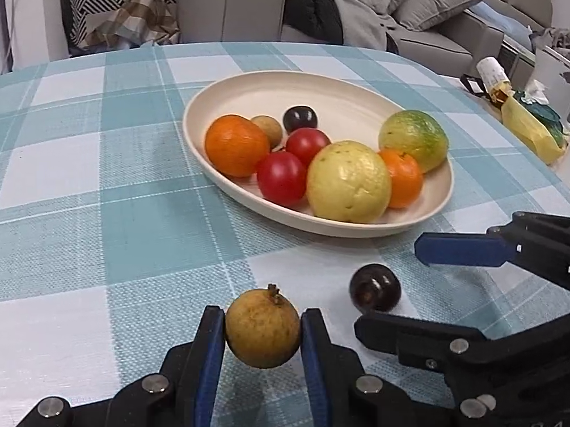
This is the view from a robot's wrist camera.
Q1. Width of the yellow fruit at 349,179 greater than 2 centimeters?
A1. yes

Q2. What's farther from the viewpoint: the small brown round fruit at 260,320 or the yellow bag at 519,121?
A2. The farther one is the yellow bag.

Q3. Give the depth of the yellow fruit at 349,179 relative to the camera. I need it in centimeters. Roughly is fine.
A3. Its depth is about 17 centimeters.

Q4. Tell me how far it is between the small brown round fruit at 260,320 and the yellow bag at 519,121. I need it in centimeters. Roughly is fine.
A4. Somewhere around 70 centimeters.

